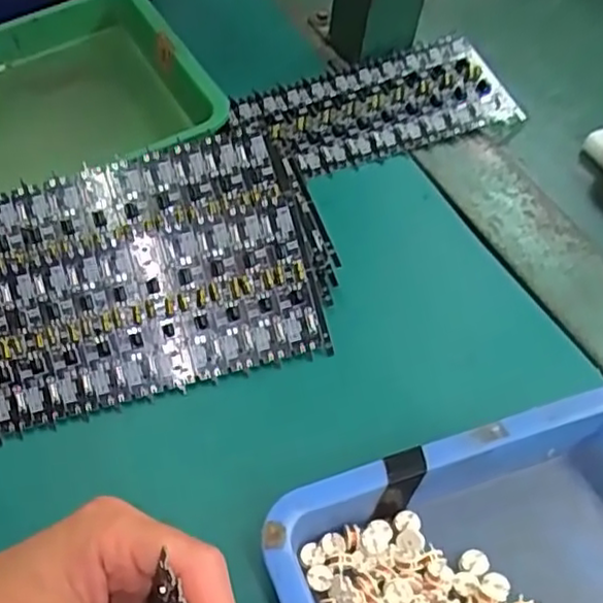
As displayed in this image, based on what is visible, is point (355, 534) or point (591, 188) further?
point (591, 188)

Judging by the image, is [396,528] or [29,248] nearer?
[396,528]

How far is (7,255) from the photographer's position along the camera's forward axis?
30.8cm

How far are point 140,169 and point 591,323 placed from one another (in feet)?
0.750

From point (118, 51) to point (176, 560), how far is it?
0.392m

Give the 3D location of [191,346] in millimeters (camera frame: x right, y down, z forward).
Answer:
(-53, 22, 316)

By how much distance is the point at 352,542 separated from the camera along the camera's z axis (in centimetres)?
25.9

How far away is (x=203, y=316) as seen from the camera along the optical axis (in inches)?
12.55

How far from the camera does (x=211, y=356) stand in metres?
0.319

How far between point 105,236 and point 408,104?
216 millimetres

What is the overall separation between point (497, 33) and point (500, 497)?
360 millimetres

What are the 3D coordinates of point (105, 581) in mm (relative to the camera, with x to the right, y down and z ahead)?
(-61, 87, 194)

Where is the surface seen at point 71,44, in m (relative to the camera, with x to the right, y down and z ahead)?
(-0.161, -0.174, 0.482)

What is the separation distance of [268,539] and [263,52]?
49.4cm

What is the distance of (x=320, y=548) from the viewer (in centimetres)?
25.8

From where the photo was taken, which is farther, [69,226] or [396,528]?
[69,226]

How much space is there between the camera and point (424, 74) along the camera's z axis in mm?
466

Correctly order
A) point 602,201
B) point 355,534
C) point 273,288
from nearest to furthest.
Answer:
point 355,534 → point 273,288 → point 602,201

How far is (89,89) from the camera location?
1.542 ft

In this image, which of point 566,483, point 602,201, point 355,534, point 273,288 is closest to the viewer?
point 355,534

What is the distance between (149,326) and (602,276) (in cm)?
23.0

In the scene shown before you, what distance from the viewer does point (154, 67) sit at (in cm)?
45.7

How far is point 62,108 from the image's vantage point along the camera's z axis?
458 mm
